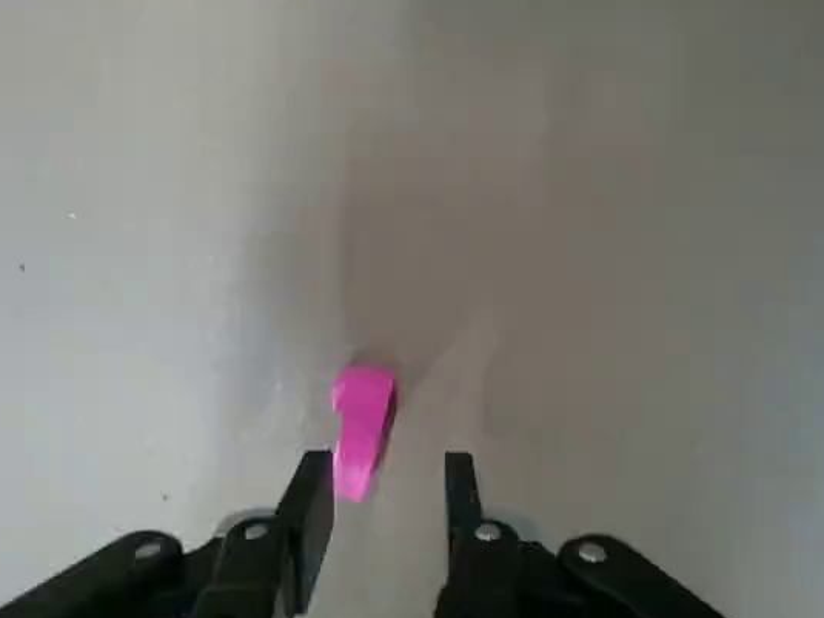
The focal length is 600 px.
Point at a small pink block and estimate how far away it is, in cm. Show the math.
Pixel: (365, 387)
Edges: (350, 497), (366, 366)
Size in the image = sqrt((366 - 350)^2 + (497 - 366)^2) = 132 px
True size ≈ 3.9 cm
Depth = focal length * true size / size in the image = 600 * 3.9 / 132 = 17.7 cm
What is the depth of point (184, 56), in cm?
15.8
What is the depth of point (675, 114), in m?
0.150
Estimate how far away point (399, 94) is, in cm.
15.6
